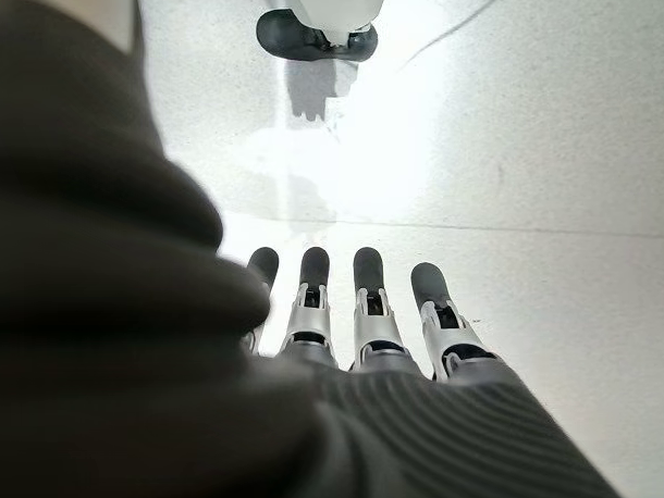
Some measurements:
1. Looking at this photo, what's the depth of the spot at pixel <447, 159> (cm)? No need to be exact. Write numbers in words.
fifty-three centimetres
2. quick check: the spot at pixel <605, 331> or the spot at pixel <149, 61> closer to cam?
the spot at pixel <149, 61>
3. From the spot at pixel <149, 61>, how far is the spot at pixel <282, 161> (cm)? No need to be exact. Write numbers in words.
twenty-six centimetres
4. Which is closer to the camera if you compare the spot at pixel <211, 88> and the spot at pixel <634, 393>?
the spot at pixel <211, 88>
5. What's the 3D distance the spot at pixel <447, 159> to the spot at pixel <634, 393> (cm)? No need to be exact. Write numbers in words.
sixty-two centimetres
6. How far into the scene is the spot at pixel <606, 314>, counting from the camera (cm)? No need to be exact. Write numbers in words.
sixty-two centimetres
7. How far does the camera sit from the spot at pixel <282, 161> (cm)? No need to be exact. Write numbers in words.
fifty-five centimetres
